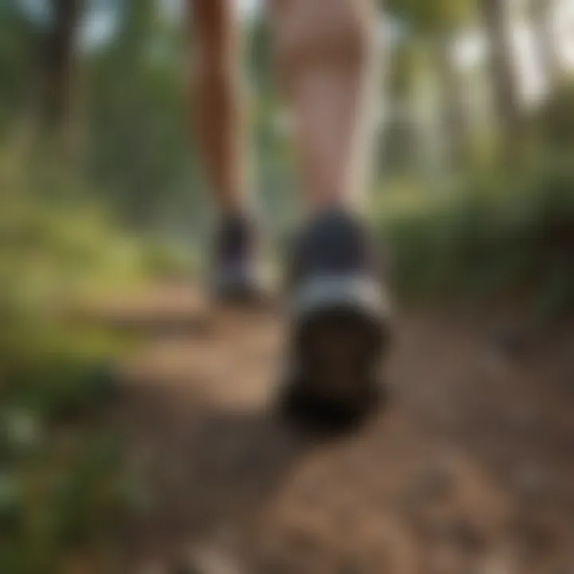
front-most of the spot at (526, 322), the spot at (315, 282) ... spot at (315, 282)
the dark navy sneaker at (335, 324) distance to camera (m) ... 1.60
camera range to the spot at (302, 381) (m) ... 1.69
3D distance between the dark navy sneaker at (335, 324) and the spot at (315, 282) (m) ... 0.05
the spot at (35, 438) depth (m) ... 1.72
